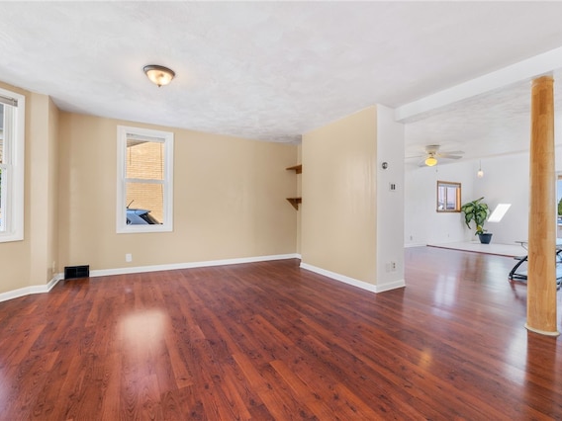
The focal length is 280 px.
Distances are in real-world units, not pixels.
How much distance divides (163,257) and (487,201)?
10.4 m

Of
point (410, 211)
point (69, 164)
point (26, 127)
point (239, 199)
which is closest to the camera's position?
point (26, 127)

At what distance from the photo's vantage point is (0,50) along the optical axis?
258cm

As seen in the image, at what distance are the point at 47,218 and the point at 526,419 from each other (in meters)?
5.07

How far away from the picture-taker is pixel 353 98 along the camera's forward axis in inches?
142

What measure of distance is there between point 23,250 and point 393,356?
439cm

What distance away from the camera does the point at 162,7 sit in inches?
77.2

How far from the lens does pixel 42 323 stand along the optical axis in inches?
107

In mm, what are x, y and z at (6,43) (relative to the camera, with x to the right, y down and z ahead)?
(-2408, -1462, 2460)

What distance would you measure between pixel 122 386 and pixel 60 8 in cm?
262

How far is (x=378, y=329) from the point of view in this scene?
2.62m

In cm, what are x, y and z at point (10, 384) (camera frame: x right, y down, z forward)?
(-172, 111, 178)

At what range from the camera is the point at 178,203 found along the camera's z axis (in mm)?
5100

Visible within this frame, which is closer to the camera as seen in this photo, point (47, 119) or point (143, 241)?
point (47, 119)

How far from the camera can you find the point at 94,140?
4480 millimetres

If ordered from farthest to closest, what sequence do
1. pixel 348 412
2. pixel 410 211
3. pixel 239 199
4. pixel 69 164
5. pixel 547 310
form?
pixel 410 211
pixel 239 199
pixel 69 164
pixel 547 310
pixel 348 412

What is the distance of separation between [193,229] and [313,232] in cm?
224

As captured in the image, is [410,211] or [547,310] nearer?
[547,310]

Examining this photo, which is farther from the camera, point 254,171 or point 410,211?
point 410,211

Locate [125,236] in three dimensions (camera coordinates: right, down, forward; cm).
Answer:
(-262, 44, 470)

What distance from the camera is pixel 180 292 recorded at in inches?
148

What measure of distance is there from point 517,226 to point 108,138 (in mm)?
11290

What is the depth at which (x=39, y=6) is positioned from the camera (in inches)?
78.0
